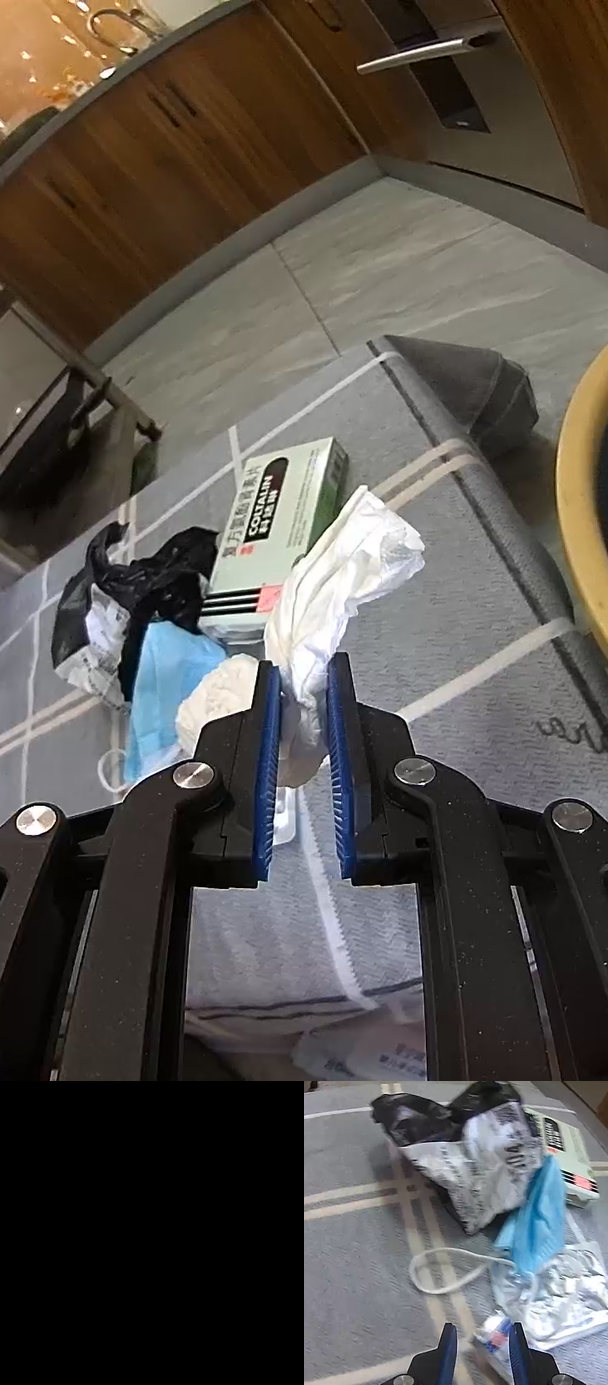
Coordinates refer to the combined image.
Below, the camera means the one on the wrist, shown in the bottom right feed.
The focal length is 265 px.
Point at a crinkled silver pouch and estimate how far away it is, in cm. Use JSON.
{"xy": [567, 1299], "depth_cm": 16.3}
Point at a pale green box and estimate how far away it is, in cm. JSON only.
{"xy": [567, 1159], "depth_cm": 22.6}
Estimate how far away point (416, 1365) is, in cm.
8.5
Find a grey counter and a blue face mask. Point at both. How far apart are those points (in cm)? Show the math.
Grey counter: at (314, 1254), depth ~ 14.0 cm
Blue face mask: at (537, 1222), depth ~ 15.1 cm
Offset across the image ~ 13.6 cm
Depth offset = 15.1 - 14.0 = 1.1 cm
Straight-line distance = sqrt(offset across the image**2 + depth offset**2) = sqrt(13.6**2 + 1.1**2) = 13.6 cm
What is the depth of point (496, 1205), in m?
0.168
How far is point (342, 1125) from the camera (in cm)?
19.6
